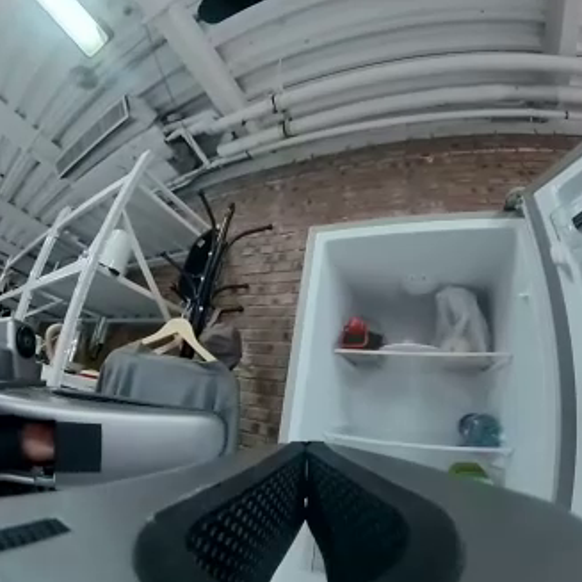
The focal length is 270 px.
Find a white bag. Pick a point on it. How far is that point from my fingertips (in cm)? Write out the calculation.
Where the fingertips would meet: pixel (291, 445), depth ≈ 10.7 cm
White bag: pixel (461, 328), depth ≈ 64.3 cm
Ahead = object depth - fingertip depth = 64.3 - 10.7 = 53.6 cm
Right of the fingertips ≈ 40.3 cm
Down from the fingertips ≈ -2.9 cm
Distance = sqrt(ahead^2 + right^2 + down^2) = sqrt(53.6^2 + 40.3^2 + (-2.9)^2) = 67.1 cm
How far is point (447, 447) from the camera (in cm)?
49.0
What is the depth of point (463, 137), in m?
1.193
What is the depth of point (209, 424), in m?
0.123
